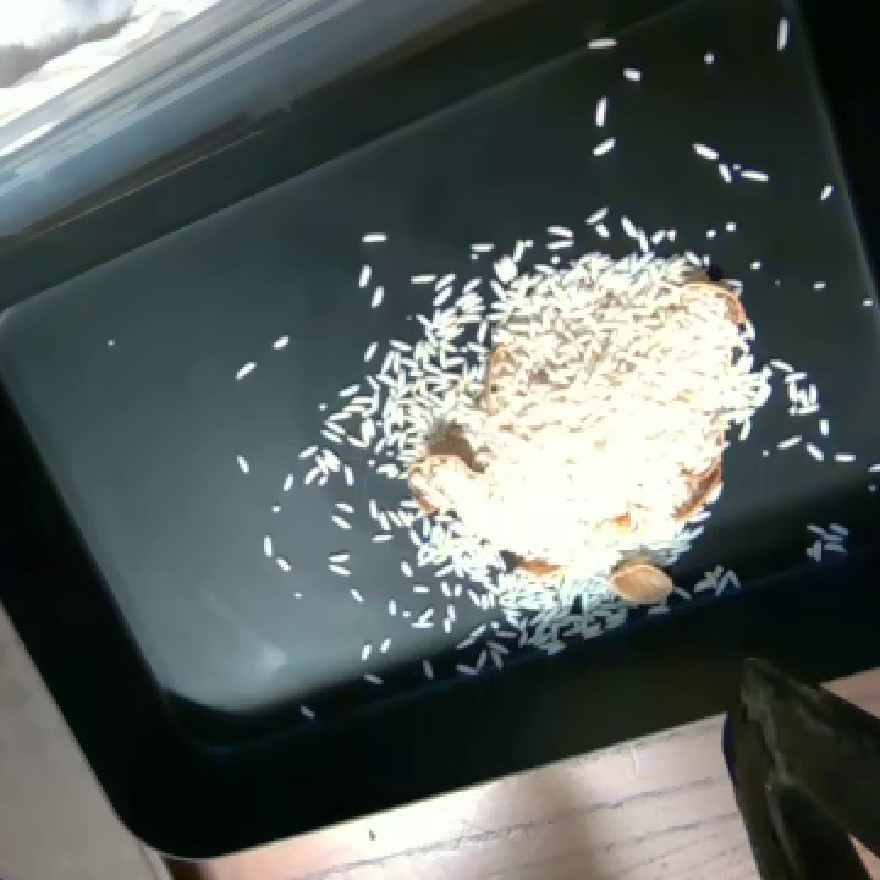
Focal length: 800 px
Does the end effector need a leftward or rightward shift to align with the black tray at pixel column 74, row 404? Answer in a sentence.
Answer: To line up with the black tray at pixel column 74, row 404, the gripper must shift left.
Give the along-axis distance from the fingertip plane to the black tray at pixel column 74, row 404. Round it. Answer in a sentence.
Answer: In the pointing direction, the distance still to close between the jaws and the black tray at pixel column 74, row 404 is 16 cm.
